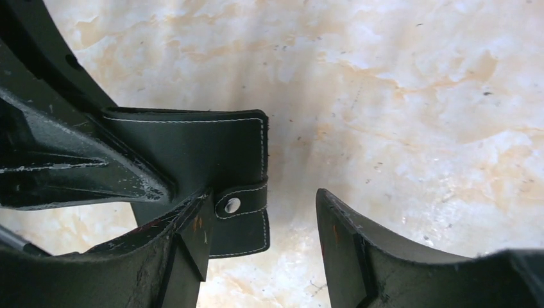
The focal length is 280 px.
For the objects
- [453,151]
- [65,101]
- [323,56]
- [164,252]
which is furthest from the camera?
[323,56]

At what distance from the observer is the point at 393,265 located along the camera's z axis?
5.7 cm

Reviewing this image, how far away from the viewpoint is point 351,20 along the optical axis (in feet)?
0.68

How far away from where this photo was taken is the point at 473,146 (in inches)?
7.21

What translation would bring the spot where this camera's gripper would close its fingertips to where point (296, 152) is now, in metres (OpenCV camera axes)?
(0.023, -0.023, 0.071)

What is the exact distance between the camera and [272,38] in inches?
8.86

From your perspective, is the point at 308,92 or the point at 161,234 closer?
the point at 161,234

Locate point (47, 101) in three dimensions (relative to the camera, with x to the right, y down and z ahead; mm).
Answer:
(-97, -24, 118)

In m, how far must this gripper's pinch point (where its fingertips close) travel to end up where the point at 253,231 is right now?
0.03

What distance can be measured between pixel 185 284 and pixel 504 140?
206 mm

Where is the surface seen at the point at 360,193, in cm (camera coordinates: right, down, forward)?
(6.6, 2.8, 20.5)

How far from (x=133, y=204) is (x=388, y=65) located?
0.19 meters

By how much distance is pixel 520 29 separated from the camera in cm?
17.5

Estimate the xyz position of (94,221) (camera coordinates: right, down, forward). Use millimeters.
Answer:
(-184, 67, 284)

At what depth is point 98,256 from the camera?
0.06 meters

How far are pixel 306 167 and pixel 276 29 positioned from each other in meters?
0.11

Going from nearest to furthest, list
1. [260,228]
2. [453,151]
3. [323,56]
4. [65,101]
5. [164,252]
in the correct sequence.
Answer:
[164,252] → [65,101] → [260,228] → [453,151] → [323,56]

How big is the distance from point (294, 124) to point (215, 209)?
0.10 meters

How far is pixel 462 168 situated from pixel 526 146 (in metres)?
0.04

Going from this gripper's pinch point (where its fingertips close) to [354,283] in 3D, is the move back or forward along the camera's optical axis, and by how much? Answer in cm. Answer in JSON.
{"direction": "back", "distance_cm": 6.7}

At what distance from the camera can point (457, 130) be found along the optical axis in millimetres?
186

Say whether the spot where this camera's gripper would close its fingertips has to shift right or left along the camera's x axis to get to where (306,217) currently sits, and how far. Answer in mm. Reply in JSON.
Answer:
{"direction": "right", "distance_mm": 31}

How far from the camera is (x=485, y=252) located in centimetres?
18.1

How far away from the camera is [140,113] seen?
0.429 ft

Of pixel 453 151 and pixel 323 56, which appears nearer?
pixel 453 151

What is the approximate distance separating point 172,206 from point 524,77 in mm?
230

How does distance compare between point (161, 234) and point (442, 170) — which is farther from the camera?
point (442, 170)
